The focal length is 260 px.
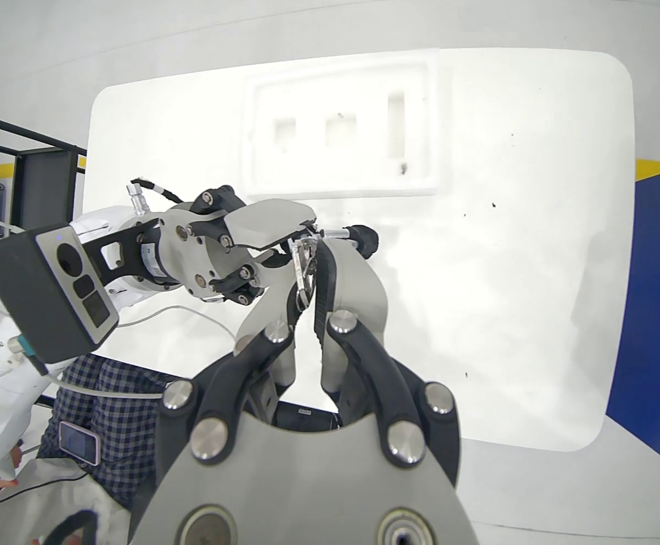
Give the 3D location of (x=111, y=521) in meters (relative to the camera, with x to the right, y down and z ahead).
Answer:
(-0.516, 0.592, 0.555)

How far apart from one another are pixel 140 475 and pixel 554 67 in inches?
45.75

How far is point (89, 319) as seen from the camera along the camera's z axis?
13.2cm

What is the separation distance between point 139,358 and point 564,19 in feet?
5.583

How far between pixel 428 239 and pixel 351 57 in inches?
12.31

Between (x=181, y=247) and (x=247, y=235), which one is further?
(x=181, y=247)

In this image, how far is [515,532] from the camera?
0.970 m

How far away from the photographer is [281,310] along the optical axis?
0.312 feet

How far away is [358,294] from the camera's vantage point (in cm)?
9.7

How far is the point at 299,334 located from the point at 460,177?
1.191ft

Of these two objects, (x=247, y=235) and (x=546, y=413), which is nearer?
(x=247, y=235)

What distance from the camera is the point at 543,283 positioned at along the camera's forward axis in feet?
1.259

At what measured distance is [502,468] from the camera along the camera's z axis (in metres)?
0.970

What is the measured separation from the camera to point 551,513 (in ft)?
3.080

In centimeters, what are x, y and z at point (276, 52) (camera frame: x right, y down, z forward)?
(-23.2, -94.4, 104.5)

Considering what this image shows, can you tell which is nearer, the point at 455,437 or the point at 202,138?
the point at 455,437

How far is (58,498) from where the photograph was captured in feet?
1.710

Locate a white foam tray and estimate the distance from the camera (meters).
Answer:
(348,177), 0.396 meters
